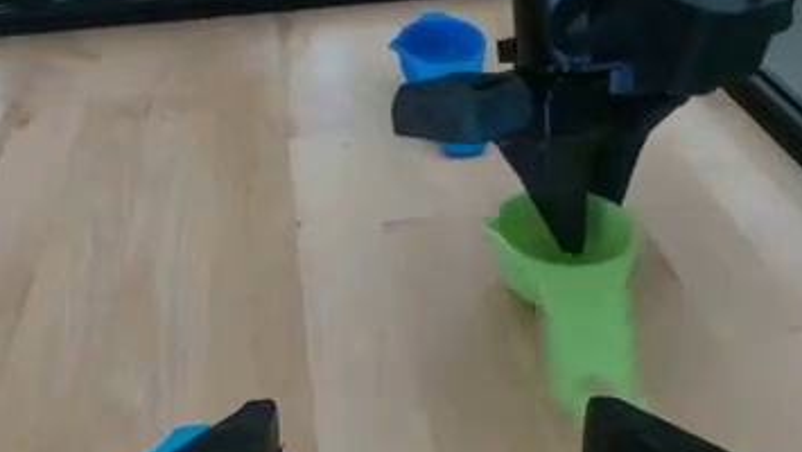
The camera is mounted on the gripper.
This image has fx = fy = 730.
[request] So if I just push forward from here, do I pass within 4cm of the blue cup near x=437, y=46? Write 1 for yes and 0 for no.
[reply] 0
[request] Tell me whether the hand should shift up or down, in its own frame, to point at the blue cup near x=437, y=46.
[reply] up
